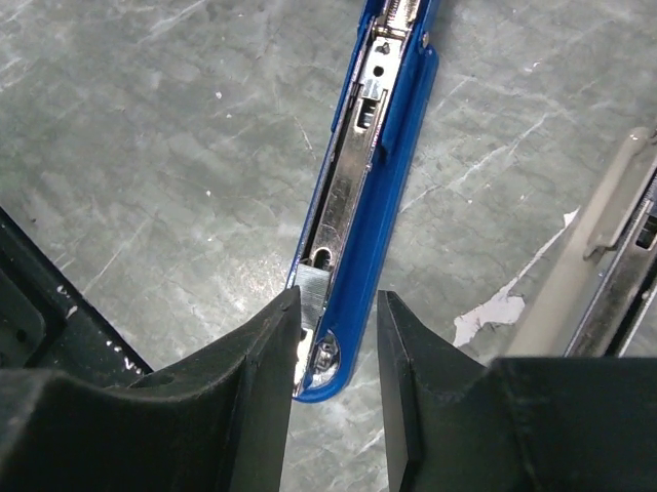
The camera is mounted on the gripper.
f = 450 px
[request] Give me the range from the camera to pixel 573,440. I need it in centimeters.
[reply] The camera is 3.0 cm from pixel 573,440.
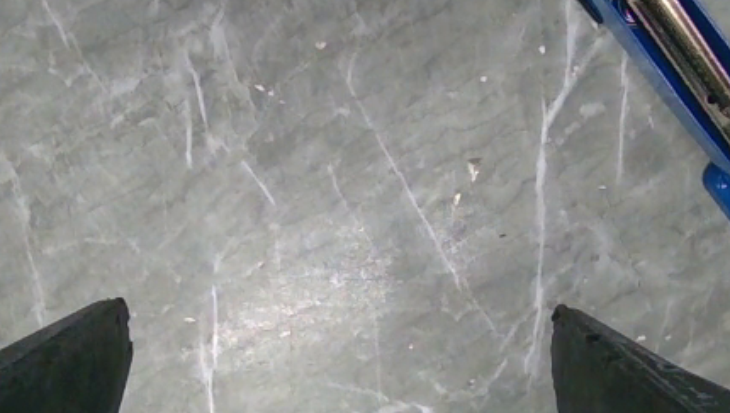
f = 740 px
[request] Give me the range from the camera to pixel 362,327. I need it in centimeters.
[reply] The camera is 29.5 cm from pixel 362,327.
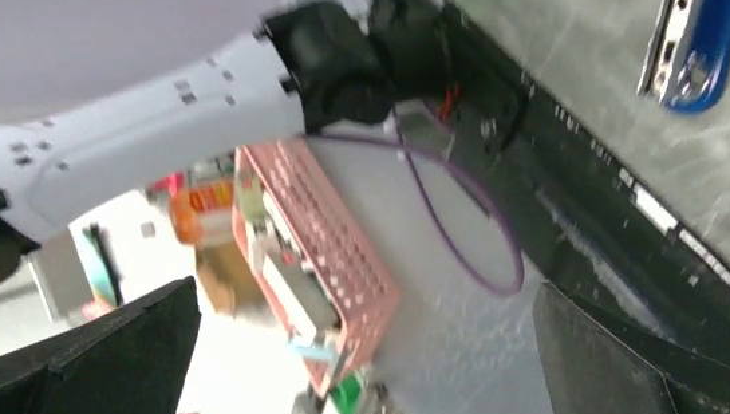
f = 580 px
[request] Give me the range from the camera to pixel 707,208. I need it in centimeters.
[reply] The camera is 32.4 cm from pixel 707,208.
